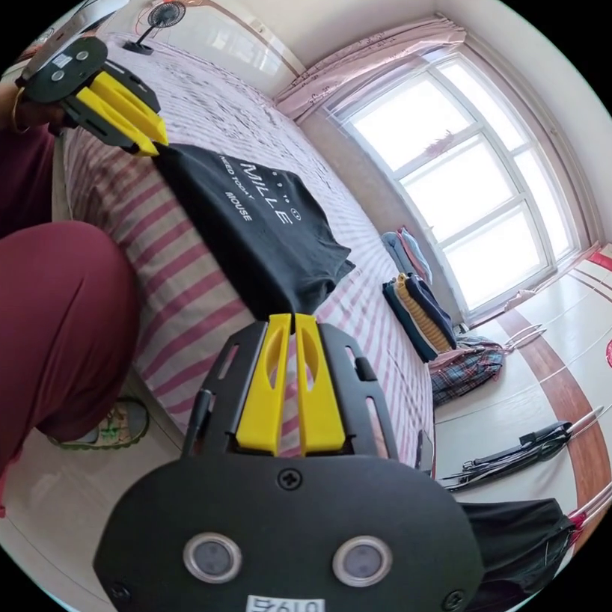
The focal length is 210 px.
Compute the norm of the vector from the surface at (436, 181) to the surface at (471, 304).
A) 3.5 m B) 1.6 m C) 2.4 m
B
Compute the norm of the vector from the surface at (141, 457) to the surface at (350, 425).
A) 1.5 m B) 5.6 m C) 2.9 m D) 0.8 m
D
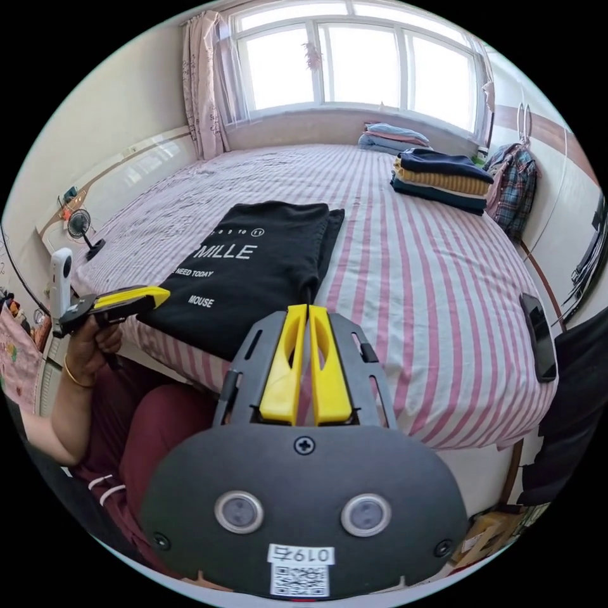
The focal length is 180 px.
Compute the norm of the vector from the surface at (313, 275) to the surface at (213, 222).
A) 0.5 m B) 0.3 m
A
Compute the norm of the vector from the surface at (425, 175) to the surface at (262, 304).
A) 0.4 m B) 0.2 m C) 0.7 m D) 1.3 m
C
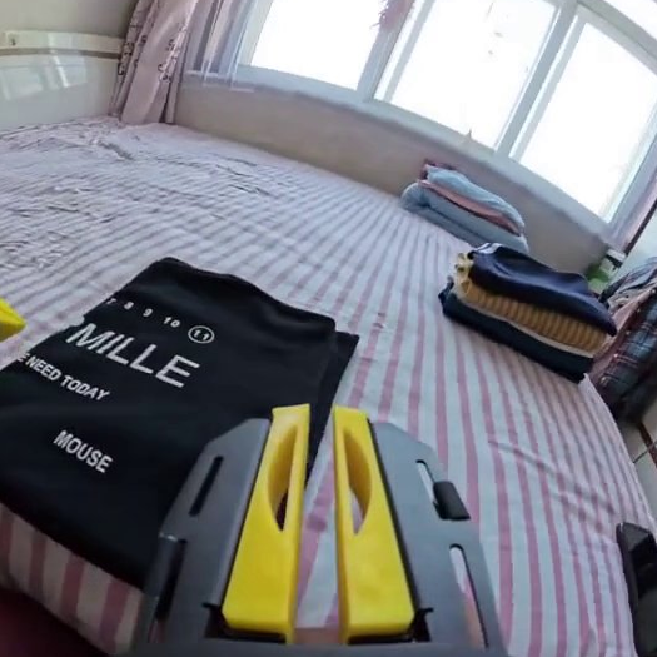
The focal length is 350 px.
Compute the norm of the vector from the surface at (401, 237) to the surface at (342, 198).
A) 0.4 m B) 0.6 m C) 0.9 m
A
Compute the norm of the vector from the surface at (457, 336) to the surface at (534, 484).
A) 0.8 m B) 0.1 m C) 0.4 m D) 0.2 m
C
